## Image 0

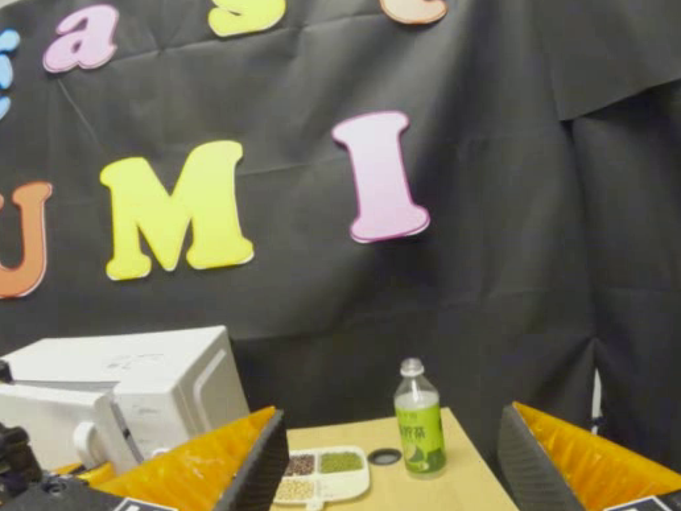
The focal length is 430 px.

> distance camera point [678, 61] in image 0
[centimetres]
41.5
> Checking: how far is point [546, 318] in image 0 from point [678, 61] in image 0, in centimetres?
63.4
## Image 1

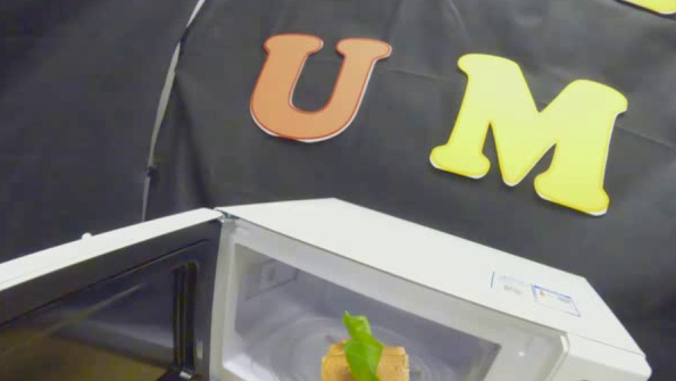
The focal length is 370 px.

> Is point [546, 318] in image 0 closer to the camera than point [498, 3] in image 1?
No
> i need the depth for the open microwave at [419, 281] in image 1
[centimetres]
26.2
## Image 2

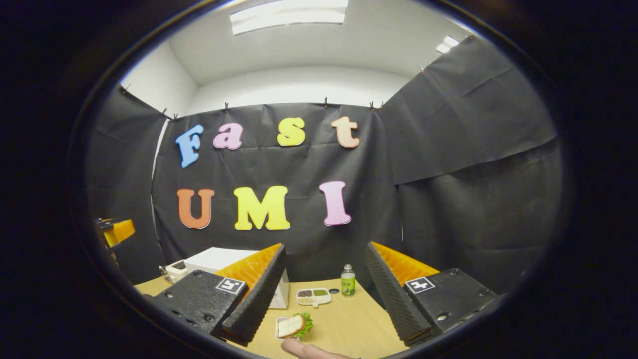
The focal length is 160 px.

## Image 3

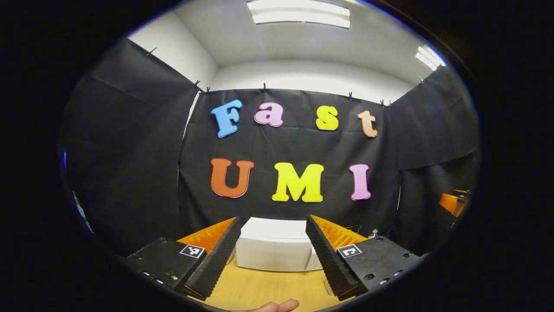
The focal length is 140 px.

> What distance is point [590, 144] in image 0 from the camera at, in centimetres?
69.1
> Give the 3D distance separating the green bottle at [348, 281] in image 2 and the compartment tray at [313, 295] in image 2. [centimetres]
19.6
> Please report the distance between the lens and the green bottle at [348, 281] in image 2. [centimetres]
54.2
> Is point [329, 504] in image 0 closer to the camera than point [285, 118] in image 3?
Yes
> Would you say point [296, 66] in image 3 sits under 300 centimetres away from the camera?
Yes
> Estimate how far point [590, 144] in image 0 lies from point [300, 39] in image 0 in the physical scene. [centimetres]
67.5
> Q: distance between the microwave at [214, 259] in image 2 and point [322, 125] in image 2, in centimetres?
112.7
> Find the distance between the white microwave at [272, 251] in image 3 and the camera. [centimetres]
38.6
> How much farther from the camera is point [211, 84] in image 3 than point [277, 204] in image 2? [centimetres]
61.1
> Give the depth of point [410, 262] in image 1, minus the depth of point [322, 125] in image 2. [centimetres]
-75.7
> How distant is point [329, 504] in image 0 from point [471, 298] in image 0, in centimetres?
54.2
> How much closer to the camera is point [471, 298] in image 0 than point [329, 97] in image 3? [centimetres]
19.4
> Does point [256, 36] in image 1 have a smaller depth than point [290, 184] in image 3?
Yes
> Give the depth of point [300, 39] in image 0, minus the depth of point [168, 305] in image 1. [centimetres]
54.6
